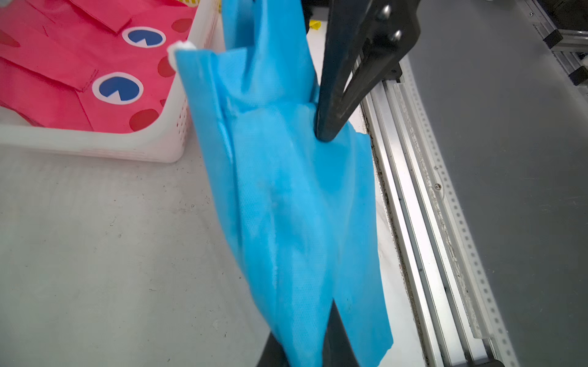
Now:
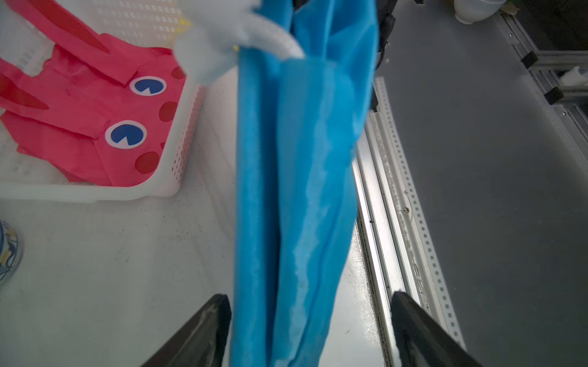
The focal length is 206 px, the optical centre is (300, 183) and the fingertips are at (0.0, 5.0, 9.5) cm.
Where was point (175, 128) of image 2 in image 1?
[178, 84]
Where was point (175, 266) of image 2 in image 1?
[178, 242]
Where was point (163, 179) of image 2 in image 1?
[165, 134]
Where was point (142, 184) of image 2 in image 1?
[137, 133]
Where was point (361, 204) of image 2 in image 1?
[388, 180]
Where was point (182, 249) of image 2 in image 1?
[187, 223]
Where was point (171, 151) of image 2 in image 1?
[174, 105]
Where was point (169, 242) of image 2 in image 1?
[171, 215]
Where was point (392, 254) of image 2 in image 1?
[424, 234]
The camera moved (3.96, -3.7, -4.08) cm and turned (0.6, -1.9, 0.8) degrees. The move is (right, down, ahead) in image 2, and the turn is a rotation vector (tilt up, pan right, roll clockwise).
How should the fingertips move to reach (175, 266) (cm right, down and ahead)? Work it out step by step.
In image 1: (178, 242)
Lens distortion: small, but non-square pixels can throw off triangulation
Depth ~ 27.7 cm
Right of the camera ~ -17.0 cm
Down from the camera ~ 10.5 cm
From the fingertips = (right, down, depth) - fingertips = (-17.0, 10.5, 27.7) - (0.0, 5.0, 9.5) = (-17.0, 5.5, 18.2) cm
Between the fingers? no
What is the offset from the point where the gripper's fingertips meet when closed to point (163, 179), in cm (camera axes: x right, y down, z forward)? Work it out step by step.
In image 1: (165, 134)
Lens distortion: small
With the camera's turn undone = (165, 134) rotated by (-0.6, 1.9, -0.8) degrees = (174, 139)
Shift in y = 139 - 179 = -40 px
Pixels from centre = 139 - 183 = -44 px
Depth = (focal length * move down - pixels from centre * move ahead) / shift = (206 * (-3.7) - (-44) * (-4.08)) / (-40) = (-762.2 - 179.52) / (-40) = -941.72 / (-40) = 23.5 cm
Right of the camera = (x - centre x) * depth / focal length = (163 - 300) * 23.5 / 206 = -15.6 cm
Down from the camera = (y - centre y) * depth / focal length = (179 - 183) * 23.5 / 206 = -0.5 cm
From the fingertips = (right, down, depth) - fingertips = (-15.6, -0.5, 23.5) - (0.0, 5.0, 9.5) = (-15.6, -5.5, 14.0) cm
Between the fingers? no
